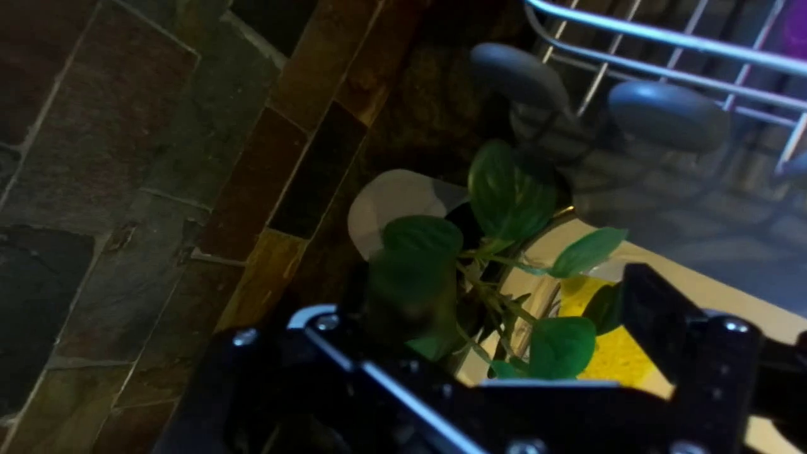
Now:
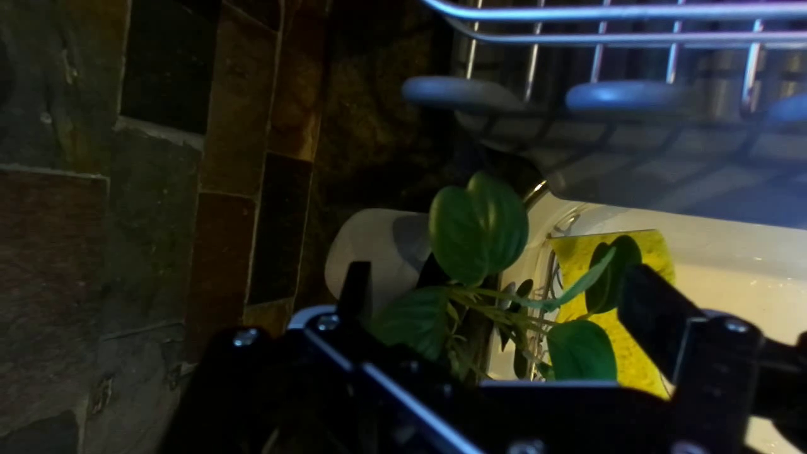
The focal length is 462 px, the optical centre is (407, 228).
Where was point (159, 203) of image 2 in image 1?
[231, 97]
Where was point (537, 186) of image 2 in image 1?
[565, 209]
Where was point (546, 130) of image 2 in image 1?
[587, 155]
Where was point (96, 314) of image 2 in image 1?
[146, 165]
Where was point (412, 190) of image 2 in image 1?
[448, 177]
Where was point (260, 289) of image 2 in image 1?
[283, 218]
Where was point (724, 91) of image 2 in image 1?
[761, 166]
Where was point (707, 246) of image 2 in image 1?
hidden
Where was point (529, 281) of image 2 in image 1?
[529, 297]
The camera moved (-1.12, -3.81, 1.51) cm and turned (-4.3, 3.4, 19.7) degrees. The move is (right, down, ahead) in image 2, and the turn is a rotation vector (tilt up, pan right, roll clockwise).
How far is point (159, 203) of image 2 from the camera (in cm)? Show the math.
Same point in image 1: (231, 97)
Lens distortion: small
With the camera's turn undone = (231, 97) rotated by (4.3, -3.4, -19.7) degrees = (154, 131)
Disparity in y = 131 - 203 = -72 px
Pixels from centre = 131 - 228 = -97 px
Depth = (focal length * move down - pixels from centre * move ahead) / disparity = (462 * (-3.81) - (-97) * 1.51) / (-72) = (-1760.22 - (-146.47)) / (-72) = -1613.75 / (-72) = 22.4 cm
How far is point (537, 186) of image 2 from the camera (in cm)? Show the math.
Same point in image 1: (565, 209)
Lens distortion: small
With the camera's turn undone = (565, 209) rotated by (4.3, -3.4, -19.7) degrees = (516, 128)
Disparity in y = 128 - 186 = -58 px
Pixels from centre = 128 - 228 = -100 px
Depth = (focal length * move down - pixels from centre * move ahead) / disparity = (462 * (-3.81) - (-100) * 1.51) / (-58) = (-1760.22 - (-151)) / (-58) = -1609.22 / (-58) = 27.7 cm
